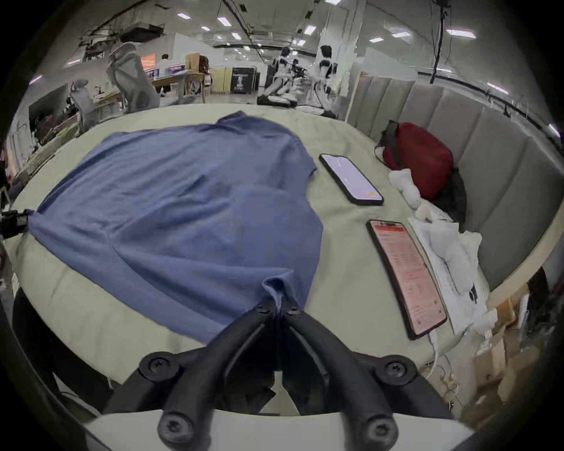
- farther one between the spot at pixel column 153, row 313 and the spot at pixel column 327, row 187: the spot at pixel column 327, row 187
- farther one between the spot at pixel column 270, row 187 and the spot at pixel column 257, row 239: the spot at pixel column 270, row 187
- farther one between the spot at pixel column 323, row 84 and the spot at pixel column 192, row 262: the spot at pixel column 323, row 84
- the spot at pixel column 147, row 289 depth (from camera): 104 millimetres
